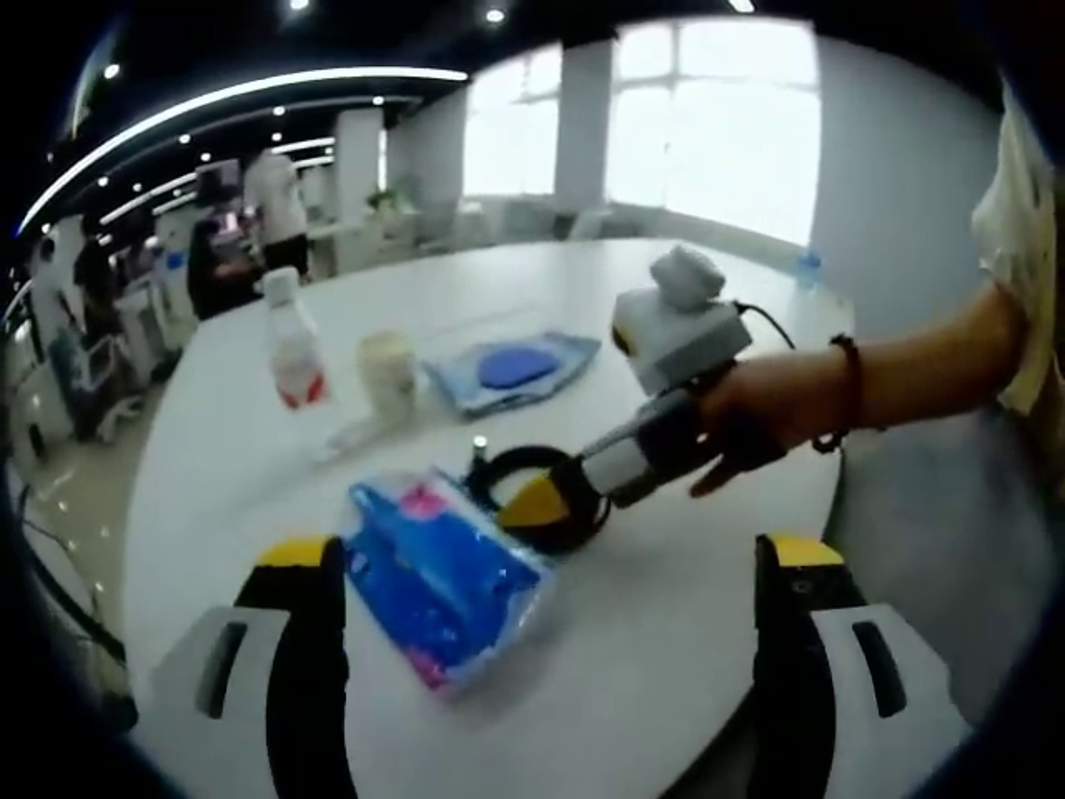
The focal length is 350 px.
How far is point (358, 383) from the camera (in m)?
0.402
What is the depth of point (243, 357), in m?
0.453
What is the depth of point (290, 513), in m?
0.226
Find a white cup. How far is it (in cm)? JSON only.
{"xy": [386, 353], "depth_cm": 31.9}
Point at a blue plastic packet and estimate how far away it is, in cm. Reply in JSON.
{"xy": [450, 586], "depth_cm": 16.2}
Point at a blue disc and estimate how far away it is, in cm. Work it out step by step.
Position in the image: (511, 367)
Edge pixels: (478, 367), (558, 367)
Size in the image = 558 - 478 = 80 px
Physical size ≈ 9.8 cm
Distance = focal length · physical size / size in the image = 350 · 9.8 / 80 = 42.9 cm
